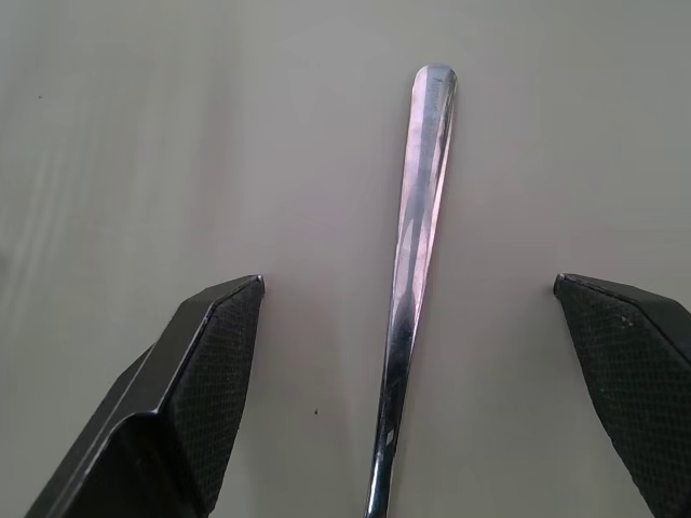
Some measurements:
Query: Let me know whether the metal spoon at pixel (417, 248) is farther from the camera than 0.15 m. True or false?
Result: False.
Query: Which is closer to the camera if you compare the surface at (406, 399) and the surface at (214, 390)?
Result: The surface at (214, 390).
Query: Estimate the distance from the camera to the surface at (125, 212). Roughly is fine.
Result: Approx. 0.11 m.
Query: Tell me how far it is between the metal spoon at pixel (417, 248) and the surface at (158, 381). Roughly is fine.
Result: Approx. 0.06 m.
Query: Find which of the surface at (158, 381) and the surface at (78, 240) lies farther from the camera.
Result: The surface at (78, 240).
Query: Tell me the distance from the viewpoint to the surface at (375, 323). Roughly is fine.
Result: Approx. 0.10 m.
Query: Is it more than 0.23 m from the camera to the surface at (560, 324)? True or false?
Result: False.
